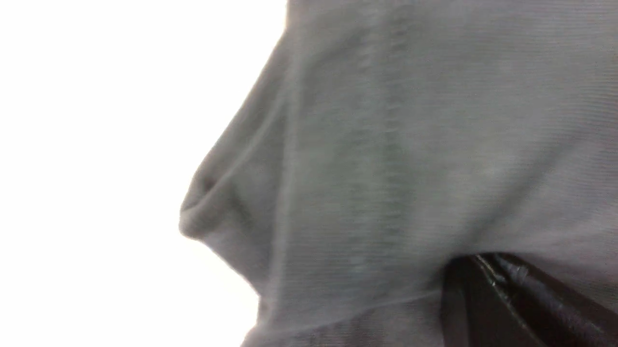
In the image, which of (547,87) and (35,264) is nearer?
(547,87)

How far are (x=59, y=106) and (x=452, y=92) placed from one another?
0.101m

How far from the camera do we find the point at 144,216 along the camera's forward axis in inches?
5.02

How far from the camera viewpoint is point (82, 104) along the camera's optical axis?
11.6cm

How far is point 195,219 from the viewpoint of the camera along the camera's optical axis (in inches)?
4.55

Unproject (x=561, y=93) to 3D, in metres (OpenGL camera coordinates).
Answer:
(0.057, 0.020, -0.100)

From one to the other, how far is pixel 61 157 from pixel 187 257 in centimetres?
4.5

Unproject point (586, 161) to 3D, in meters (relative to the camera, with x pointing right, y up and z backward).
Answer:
(0.065, 0.004, -0.102)

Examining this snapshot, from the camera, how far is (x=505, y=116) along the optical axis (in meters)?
0.101

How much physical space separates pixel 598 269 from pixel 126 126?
0.126 m

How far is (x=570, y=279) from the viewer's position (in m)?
0.108

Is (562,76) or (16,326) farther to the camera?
(16,326)

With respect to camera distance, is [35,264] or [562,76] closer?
[562,76]

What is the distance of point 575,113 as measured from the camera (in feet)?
0.329

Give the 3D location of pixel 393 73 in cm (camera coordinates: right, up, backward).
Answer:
(1.9, 2.4, -10.1)

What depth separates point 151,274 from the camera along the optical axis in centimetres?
13.6

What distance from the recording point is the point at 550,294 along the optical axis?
0.289 feet

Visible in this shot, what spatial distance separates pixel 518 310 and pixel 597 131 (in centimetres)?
4.5

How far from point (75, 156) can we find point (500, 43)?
11.4cm

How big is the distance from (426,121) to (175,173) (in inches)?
2.69

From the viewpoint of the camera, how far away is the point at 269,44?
0.107 metres
